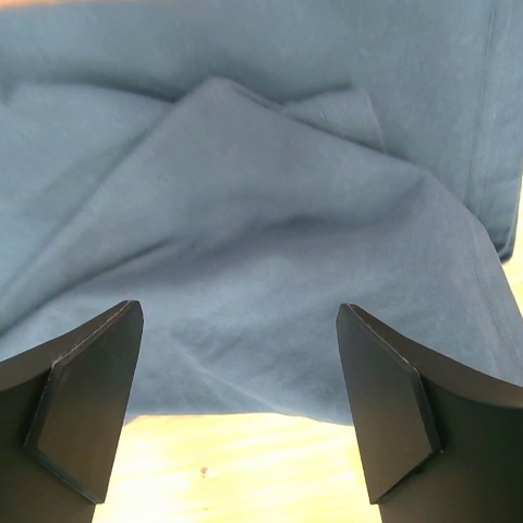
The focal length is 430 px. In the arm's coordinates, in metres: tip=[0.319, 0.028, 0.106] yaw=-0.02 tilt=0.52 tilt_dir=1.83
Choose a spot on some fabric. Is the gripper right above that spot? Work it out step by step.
Fabric: at (244, 168)
Spot straight below the gripper: (258, 250)
Gap right in the image ~ -0.012 m
Gap up in the image ~ 0.035 m
Image right, in the arm's axes = (cos(yaw), sin(yaw)) = (cos(-0.02), sin(-0.02)) = (1.000, -0.020)
Image up, in the arm's axes = (-sin(yaw), cos(yaw)) = (0.020, 1.000)
Move = gap right * image right + gap up * image up = -0.012 * (1.000, -0.020) + 0.035 * (0.020, 1.000) = (-0.011, 0.035) m
Target = tip + move = (0.319, 0.028) + (-0.011, 0.035) = (0.308, 0.063) m
Length of the move = sqrt((-0.011)**2 + 0.035**2) = 0.037 m
Lined up (within 0.02 m)? 0.037 >= 0.02, so no
